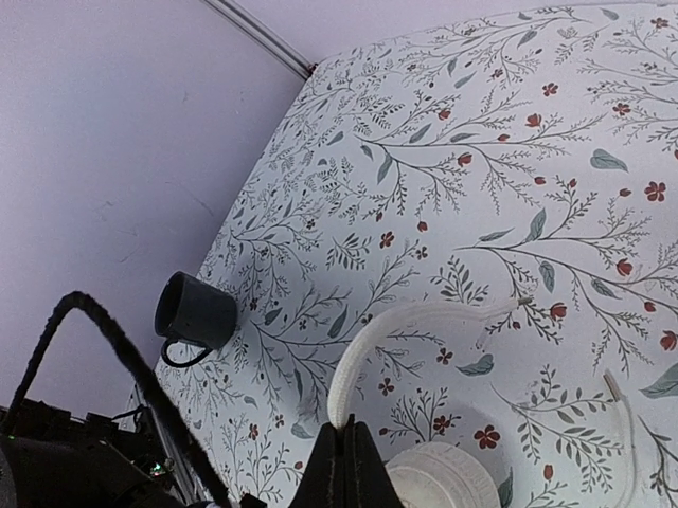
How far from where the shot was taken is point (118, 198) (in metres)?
0.573

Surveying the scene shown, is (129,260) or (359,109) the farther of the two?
(129,260)

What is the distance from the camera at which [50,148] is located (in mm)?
473

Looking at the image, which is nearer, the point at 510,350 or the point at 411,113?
the point at 510,350

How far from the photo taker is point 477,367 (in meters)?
0.228

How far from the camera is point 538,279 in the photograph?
0.221 m

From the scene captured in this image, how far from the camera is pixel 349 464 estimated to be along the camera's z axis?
7.3 centimetres

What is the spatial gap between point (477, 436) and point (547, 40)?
0.372 m

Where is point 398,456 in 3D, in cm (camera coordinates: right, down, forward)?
(3.6, 12.6, 19.6)

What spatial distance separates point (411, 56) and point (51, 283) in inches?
28.43

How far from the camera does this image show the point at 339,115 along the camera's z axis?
50.5cm

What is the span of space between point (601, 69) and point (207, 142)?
0.645m

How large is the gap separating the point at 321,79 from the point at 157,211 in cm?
39.5

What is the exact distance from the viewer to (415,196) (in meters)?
0.335

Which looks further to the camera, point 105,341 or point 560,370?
point 105,341

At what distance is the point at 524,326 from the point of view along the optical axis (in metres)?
0.216

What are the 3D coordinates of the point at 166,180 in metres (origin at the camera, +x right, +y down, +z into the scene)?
(-0.328, -0.135, 0.621)
